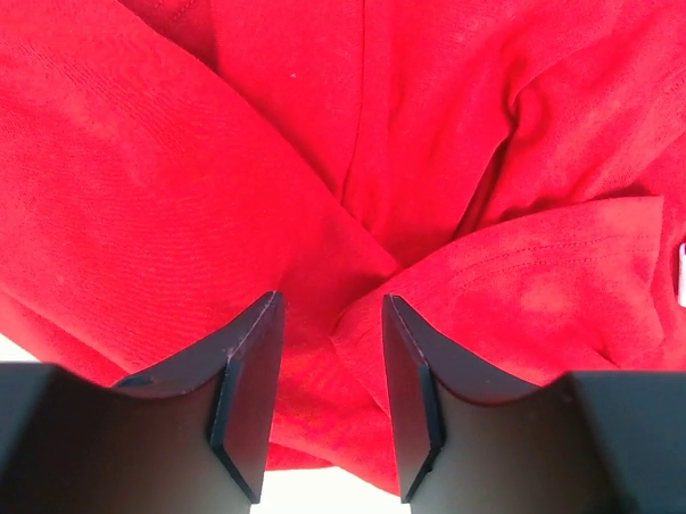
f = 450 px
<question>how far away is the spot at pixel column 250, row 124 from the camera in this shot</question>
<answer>14.3cm</answer>
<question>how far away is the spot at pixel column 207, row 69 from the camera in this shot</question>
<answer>14.0cm</answer>
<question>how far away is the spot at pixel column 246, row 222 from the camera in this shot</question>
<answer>14.9cm</answer>
